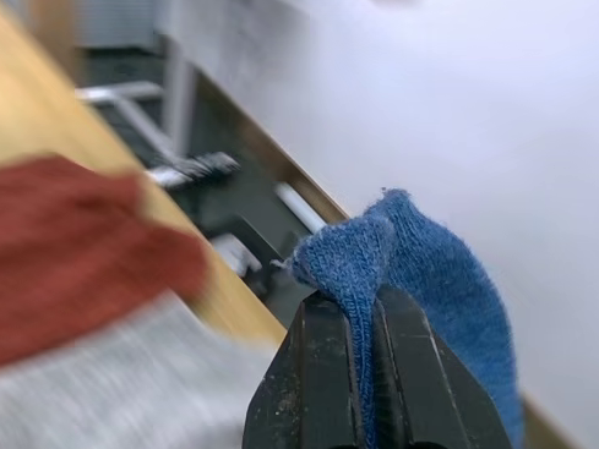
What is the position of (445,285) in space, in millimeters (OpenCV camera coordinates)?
(37, 15, 120)

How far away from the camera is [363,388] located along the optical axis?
74mm

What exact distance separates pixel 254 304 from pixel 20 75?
12.58 inches

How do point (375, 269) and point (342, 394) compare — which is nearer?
point (342, 394)

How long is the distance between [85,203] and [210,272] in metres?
0.093

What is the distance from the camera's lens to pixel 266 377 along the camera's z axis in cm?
7.1

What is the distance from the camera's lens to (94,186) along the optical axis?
0.323 meters

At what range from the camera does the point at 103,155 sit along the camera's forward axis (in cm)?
37.4

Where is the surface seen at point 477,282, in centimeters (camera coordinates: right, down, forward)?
(4.6, 1.5, 12.3)

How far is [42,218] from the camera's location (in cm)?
29.3

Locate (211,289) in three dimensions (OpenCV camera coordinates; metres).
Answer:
(-0.055, 0.041, 0.299)

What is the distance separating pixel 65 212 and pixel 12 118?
0.461 feet

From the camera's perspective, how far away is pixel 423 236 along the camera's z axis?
117mm

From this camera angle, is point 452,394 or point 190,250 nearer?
point 452,394

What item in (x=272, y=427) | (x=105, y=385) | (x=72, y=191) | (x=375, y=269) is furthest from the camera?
(x=72, y=191)

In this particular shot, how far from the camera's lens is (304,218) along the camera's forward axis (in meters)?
1.322

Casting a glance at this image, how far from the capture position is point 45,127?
0.385 m

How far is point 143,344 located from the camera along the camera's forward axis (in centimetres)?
25.0

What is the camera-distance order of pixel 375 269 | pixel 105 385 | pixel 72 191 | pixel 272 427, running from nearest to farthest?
pixel 272 427
pixel 375 269
pixel 105 385
pixel 72 191

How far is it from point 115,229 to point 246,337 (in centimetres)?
10.5

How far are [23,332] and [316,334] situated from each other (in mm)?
216

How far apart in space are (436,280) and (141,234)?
0.221 metres
